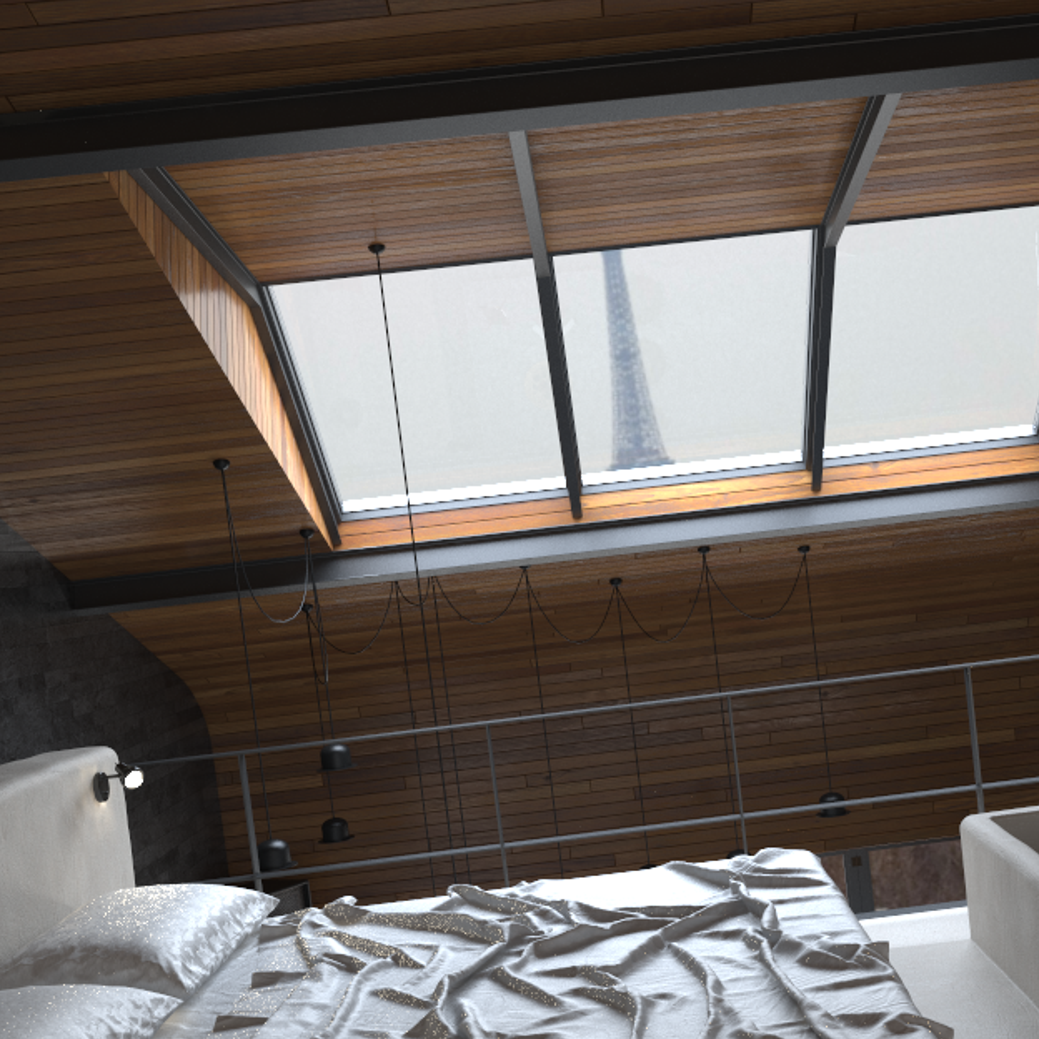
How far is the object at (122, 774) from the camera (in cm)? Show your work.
Opposite edges: (93, 791), (143, 771)
Actual size ≈ 15.0 cm
Size in pixels = √((143 − 93)² + (791 − 771)²) = 54 px
Focal length ≈ 1480 px
Depth = focal length × actual size ÷ size in pixels = 1480 × 15.0 ÷ 54 = 411.1 cm
